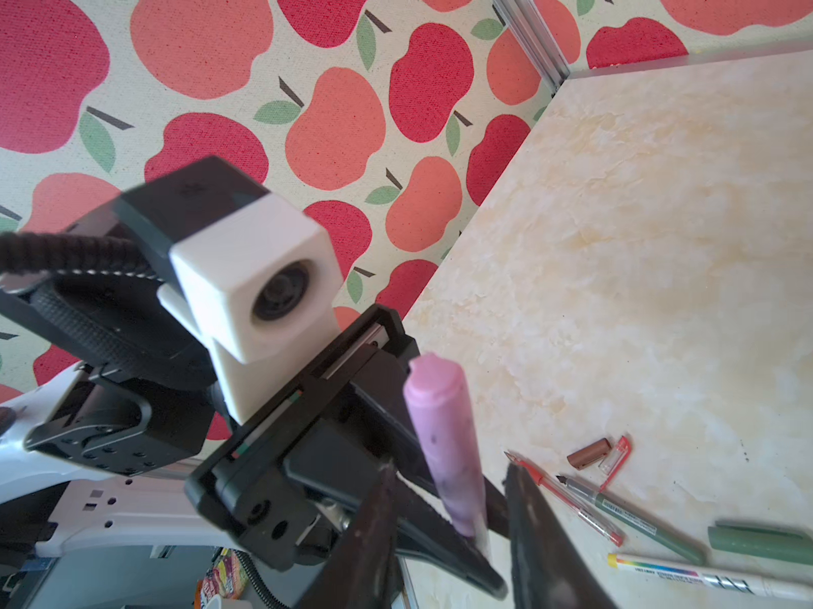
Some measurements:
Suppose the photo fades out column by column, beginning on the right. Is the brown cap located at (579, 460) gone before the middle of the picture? Yes.
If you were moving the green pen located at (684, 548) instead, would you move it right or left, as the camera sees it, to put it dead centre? Left.
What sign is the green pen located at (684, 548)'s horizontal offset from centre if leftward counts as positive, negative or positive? Negative.
